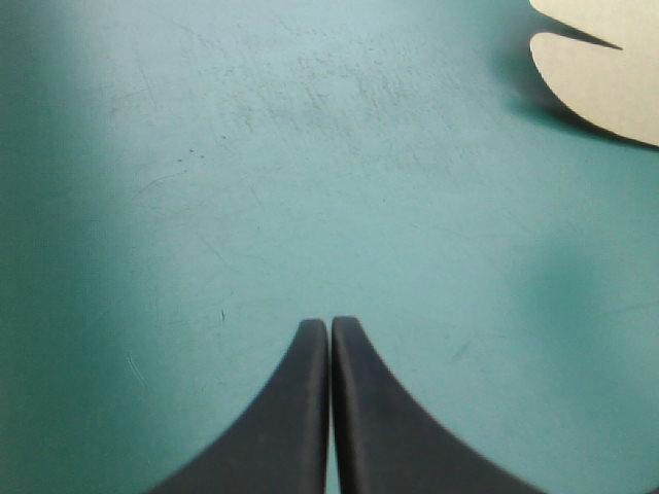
is pixel (439, 345) closer than 100mm to the camera -> No.
Tell me how far into the scene pixel (299, 41) sits, measured from the camera. -> Roughly 506mm.
Determine whether pixel (319, 262) or pixel (252, 26) is closer to the camera. -> Pixel (319, 262).
Is the distance from the camera to pixel (321, 256) greater than the distance to pixel (443, 396)? -> Yes.
Depth to pixel (379, 57), please. -> Roughly 504mm.
